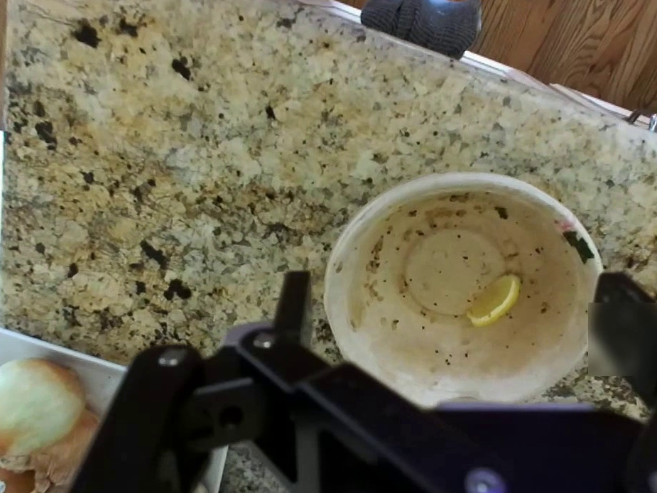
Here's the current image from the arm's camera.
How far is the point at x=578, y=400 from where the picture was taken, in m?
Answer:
That's 0.47 meters.
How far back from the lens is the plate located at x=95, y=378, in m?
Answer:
That's 0.54 meters.
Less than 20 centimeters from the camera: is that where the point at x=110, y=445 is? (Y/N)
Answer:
Y
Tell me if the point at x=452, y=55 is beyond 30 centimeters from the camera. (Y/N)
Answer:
Y
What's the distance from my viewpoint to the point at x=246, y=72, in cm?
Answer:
Looks like 41 centimeters.
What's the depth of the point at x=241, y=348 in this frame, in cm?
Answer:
Estimated at 11 centimeters.
